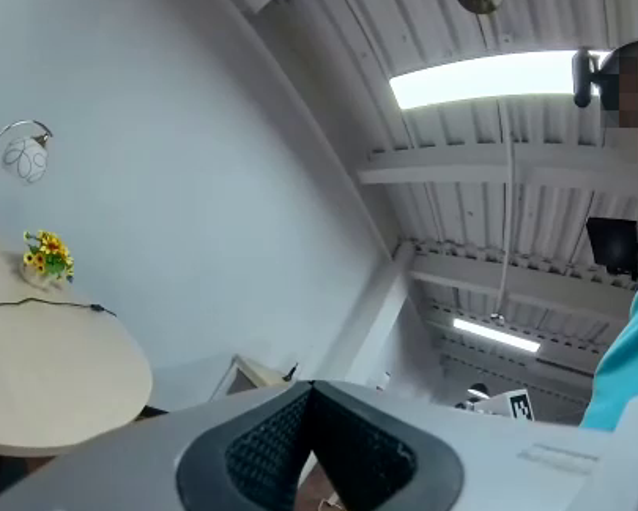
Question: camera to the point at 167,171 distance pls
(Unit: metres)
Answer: Close to 1.31 m.

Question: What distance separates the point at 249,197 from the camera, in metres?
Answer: It's roughly 1.73 m from the lens.

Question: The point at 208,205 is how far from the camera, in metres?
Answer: 1.52 m.

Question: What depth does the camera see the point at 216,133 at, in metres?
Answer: Approximately 1.51 m.

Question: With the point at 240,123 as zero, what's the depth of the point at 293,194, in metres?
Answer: The point at 293,194 sits 0.38 m further back.

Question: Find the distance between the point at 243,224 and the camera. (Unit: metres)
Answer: Approximately 1.71 m.

